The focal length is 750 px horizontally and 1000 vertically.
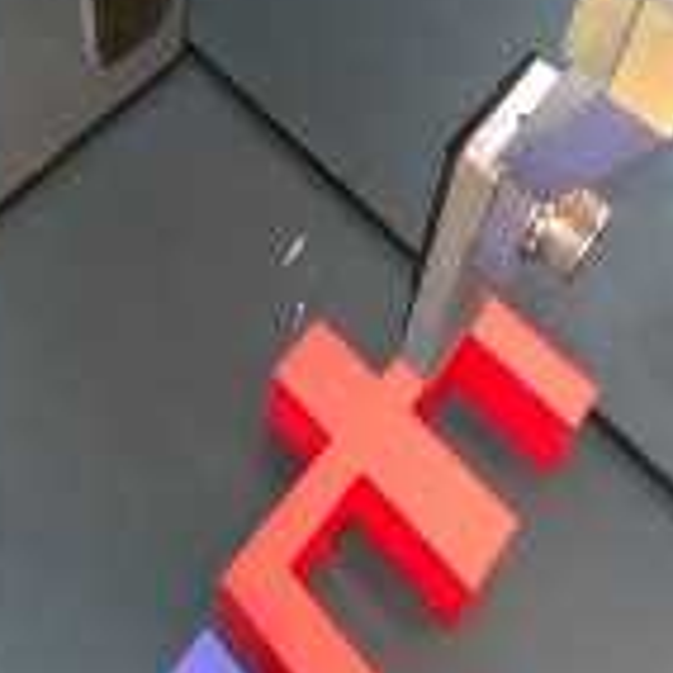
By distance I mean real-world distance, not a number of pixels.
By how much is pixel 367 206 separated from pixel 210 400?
11.9 cm

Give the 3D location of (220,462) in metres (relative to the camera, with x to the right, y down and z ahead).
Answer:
(-0.051, 0.041, 0.320)

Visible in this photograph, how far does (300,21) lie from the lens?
40.4 cm

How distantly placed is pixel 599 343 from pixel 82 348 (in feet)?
0.766

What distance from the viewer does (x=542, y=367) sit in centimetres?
32.8

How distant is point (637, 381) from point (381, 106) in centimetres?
15.4

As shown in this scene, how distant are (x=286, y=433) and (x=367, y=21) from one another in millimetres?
171

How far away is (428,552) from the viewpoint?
289 mm

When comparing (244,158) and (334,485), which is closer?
(334,485)

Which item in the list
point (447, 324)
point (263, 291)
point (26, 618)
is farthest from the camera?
point (263, 291)

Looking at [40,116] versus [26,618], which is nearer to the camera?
[26,618]

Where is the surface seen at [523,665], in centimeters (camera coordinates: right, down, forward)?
(7.0, 9.4, 30.0)

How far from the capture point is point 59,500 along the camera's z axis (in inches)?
11.84

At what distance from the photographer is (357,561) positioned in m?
0.309

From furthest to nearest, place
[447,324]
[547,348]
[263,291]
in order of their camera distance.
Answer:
[263,291], [547,348], [447,324]

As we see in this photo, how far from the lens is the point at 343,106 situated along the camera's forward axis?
396 mm

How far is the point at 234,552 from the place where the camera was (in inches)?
11.94

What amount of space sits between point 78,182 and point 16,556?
0.160m

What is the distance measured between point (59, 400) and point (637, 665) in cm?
25.0

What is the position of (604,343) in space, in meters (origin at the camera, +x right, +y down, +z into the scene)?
(0.116, 0.002, 0.349)

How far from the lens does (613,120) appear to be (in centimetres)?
10.9

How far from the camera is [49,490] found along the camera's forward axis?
30.2cm

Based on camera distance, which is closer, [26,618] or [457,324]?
[457,324]
